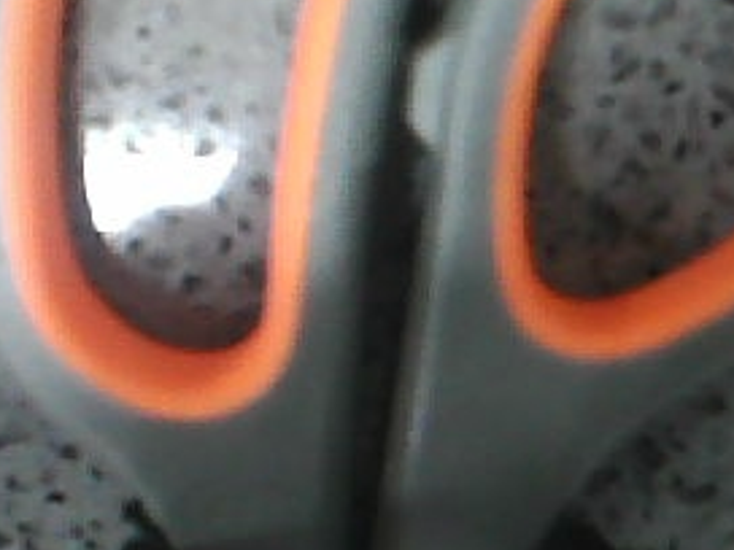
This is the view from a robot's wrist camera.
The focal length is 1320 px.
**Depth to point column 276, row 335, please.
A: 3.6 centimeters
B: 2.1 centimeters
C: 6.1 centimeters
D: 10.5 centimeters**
D: 10.5 centimeters

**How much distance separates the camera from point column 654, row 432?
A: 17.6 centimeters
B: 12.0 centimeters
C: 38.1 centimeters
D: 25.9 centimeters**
B: 12.0 centimeters

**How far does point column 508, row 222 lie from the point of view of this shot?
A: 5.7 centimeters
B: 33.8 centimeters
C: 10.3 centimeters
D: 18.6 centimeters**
C: 10.3 centimeters

